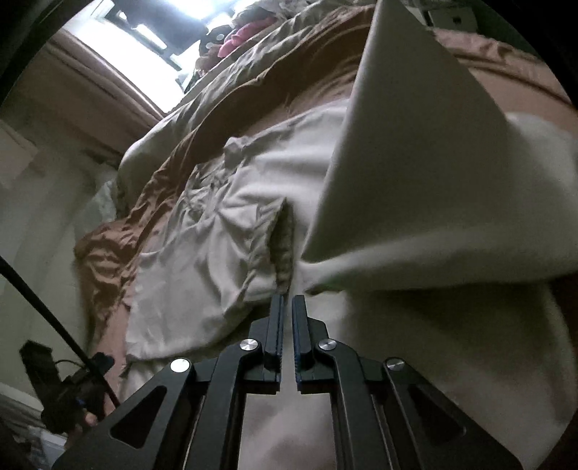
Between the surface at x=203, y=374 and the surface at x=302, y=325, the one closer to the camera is the surface at x=203, y=374.
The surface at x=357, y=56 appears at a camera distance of 15 inches.
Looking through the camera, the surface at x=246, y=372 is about 3 inches away.
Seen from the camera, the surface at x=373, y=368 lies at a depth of 3 inches.
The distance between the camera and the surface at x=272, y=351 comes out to 3 inches.
